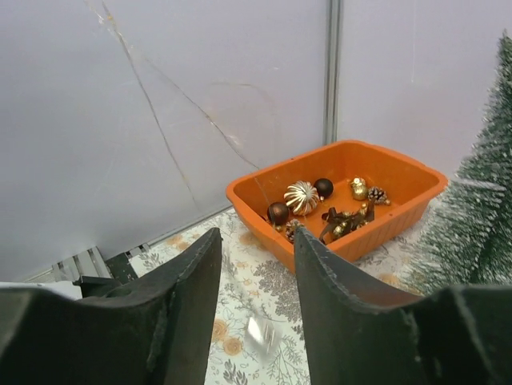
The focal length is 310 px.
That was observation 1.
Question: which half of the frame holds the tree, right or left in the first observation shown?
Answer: Right.

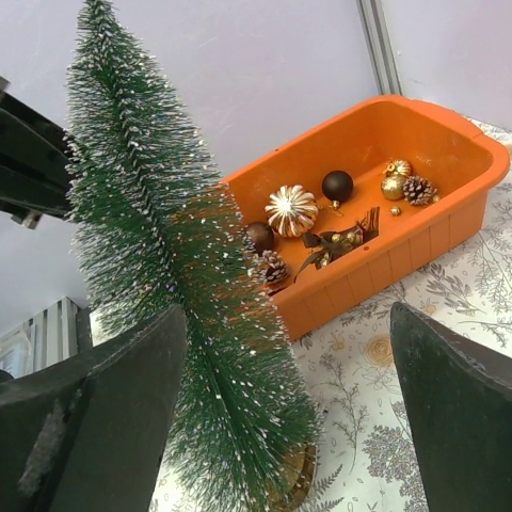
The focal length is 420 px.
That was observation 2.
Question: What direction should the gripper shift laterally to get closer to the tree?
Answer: Left.

